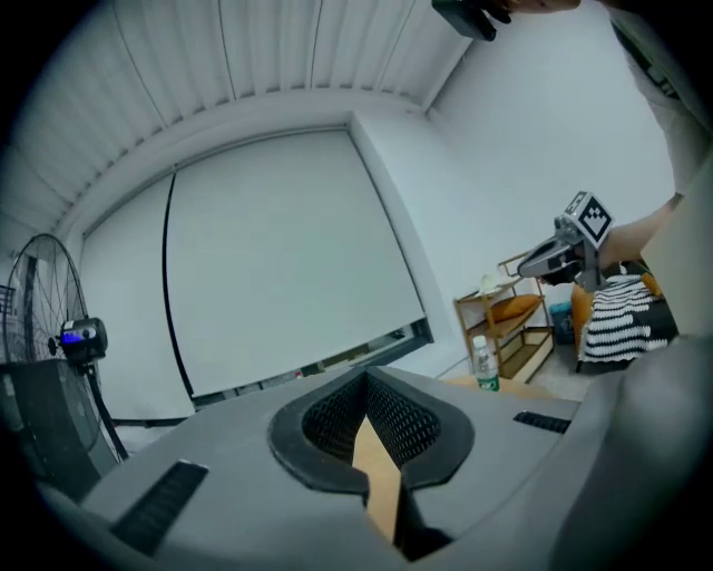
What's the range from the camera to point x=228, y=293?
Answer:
Maybe 885 millimetres.
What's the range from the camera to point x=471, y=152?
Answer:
Maybe 1253 millimetres.
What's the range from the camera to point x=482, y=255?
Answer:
Maybe 1167 millimetres.
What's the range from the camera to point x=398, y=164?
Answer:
Maybe 1126 millimetres.
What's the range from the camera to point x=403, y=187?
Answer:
Maybe 1086 millimetres.
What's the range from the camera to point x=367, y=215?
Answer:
Maybe 1206 millimetres.
